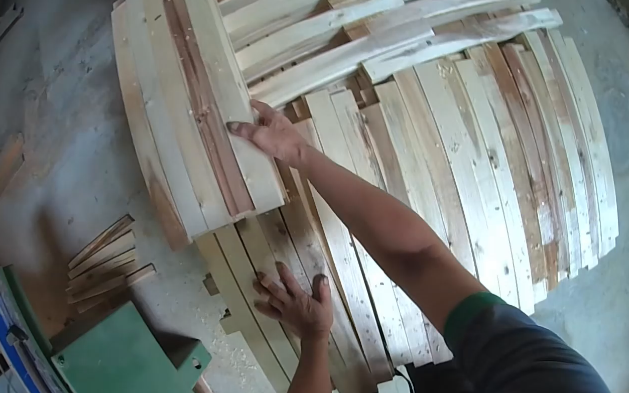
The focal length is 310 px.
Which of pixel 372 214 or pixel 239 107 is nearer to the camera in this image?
pixel 372 214

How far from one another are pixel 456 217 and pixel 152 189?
59.7 centimetres

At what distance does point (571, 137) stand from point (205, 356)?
1.648 m

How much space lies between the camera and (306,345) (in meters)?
0.553

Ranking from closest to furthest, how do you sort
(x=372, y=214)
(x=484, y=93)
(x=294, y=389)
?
1. (x=372, y=214)
2. (x=294, y=389)
3. (x=484, y=93)

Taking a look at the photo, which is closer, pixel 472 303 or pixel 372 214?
pixel 472 303

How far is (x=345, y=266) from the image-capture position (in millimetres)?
598

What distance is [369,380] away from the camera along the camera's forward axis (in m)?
0.622

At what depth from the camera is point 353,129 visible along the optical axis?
579 millimetres

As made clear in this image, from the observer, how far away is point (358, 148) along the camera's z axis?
0.582 m

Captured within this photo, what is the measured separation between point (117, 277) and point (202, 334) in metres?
0.553

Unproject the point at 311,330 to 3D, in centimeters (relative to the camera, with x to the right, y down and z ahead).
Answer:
(-0.8, 26.2, 56.3)

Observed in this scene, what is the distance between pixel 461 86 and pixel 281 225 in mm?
470

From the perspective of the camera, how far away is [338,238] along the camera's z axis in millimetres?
595

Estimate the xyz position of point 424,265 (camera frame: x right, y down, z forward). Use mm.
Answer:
(127, 79, 333)

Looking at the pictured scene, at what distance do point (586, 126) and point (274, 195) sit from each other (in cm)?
77.6

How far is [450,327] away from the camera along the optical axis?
25.5 centimetres

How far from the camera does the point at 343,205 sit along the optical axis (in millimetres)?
415

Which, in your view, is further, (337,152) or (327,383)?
(337,152)

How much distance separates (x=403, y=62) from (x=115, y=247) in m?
1.520

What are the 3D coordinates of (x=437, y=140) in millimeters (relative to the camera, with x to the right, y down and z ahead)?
(241, -114, 569)

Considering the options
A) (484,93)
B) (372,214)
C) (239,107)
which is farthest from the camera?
(484,93)

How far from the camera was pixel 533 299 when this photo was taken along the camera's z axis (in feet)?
1.910
